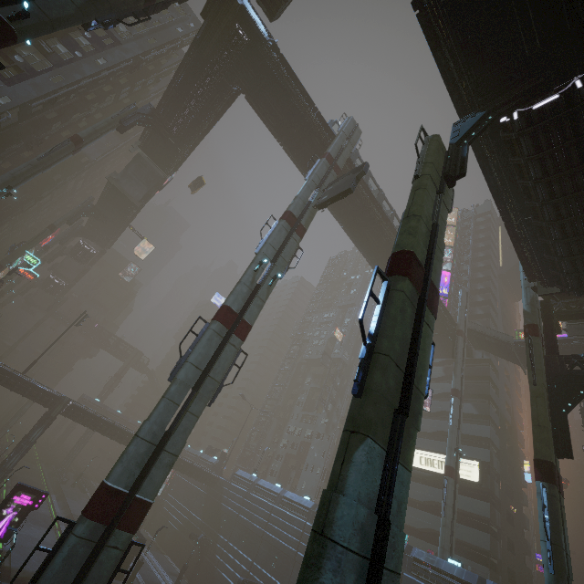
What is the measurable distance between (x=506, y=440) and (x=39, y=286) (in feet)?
322

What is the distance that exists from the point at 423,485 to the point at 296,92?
49.6m

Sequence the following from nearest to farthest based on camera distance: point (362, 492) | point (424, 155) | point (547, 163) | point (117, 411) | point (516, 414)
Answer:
point (362, 492) → point (424, 155) → point (547, 163) → point (516, 414) → point (117, 411)

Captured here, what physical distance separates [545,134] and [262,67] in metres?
24.1

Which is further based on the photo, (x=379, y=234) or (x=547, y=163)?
(x=379, y=234)

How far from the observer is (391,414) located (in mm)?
6426

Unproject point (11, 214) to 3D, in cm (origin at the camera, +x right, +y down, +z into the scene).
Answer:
(-4327, -1189, 4503)

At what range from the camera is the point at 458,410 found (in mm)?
35094

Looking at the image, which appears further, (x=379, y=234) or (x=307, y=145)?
(x=379, y=234)

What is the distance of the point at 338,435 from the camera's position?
2298 inches

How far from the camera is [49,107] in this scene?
3127 cm

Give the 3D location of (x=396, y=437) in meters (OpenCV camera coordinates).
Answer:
(2.35, 3.28, 6.57)

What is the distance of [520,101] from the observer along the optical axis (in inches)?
472

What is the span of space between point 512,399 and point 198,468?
2080 inches

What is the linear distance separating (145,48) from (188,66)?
1442 cm

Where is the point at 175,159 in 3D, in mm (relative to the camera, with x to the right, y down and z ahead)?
(-15626, -17832, 39219)

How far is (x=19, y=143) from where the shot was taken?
31828 millimetres

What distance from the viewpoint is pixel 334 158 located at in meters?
26.6

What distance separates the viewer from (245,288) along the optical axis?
17203 millimetres

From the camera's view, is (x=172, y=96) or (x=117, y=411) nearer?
(x=172, y=96)

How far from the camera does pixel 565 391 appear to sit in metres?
17.5

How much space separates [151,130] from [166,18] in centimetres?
1759

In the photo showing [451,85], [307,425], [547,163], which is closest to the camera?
[547,163]
